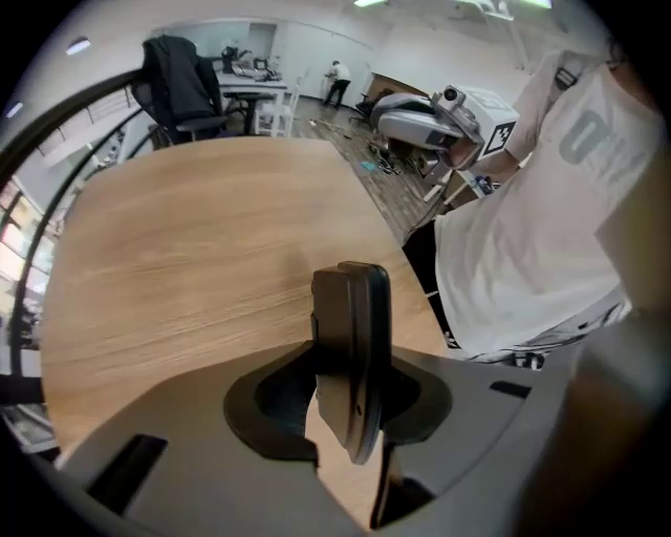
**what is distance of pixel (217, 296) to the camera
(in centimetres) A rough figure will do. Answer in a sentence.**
From the viewpoint of this photo, pixel (217, 296) is 20cm away.

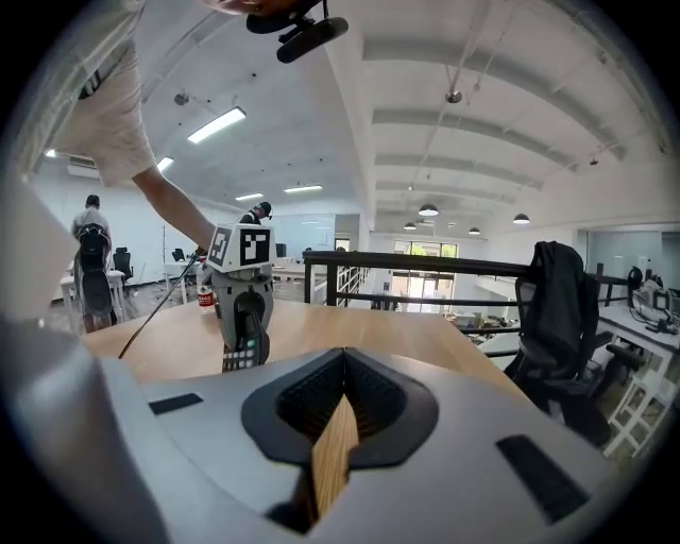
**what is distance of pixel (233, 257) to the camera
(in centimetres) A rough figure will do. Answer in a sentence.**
From the viewpoint of this photo, pixel (233, 257) is 21cm away.

